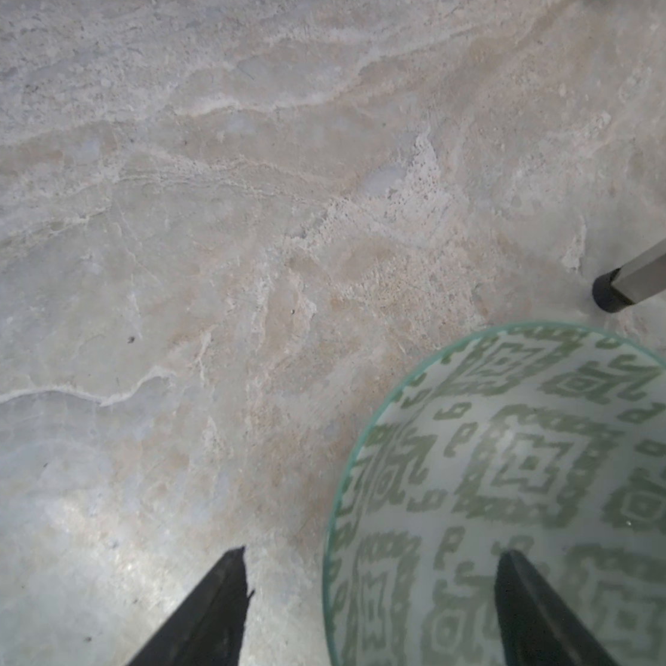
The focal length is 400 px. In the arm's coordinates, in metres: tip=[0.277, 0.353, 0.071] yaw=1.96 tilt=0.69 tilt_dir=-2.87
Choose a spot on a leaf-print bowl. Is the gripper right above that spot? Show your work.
Leaf-print bowl: pixel (544, 443)
Where the gripper would land: (362, 553)
Offset right in the picture ≈ 0.071 m
Offset up in the picture ≈ 0.025 m
Picture right, in the arm's axes = (cos(yaw), sin(yaw)) = (cos(1.96), sin(1.96)) = (-0.379, 0.925)
Picture up, in the arm's axes = (-sin(yaw), cos(yaw)) = (-0.925, -0.379)
Move = offset right × picture right + offset up × picture up = 0.071 × (-0.379, 0.925) + 0.025 × (-0.925, -0.379) = (-0.050, 0.056) m
New position = tip + move = (0.277, 0.353) + (-0.050, 0.056) = (0.227, 0.409) m
Distance to move = √((-0.050)² + 0.056²) = 0.075 m
Lined up (within 0.02 m)? 0.075 ≥ 0.02, so no
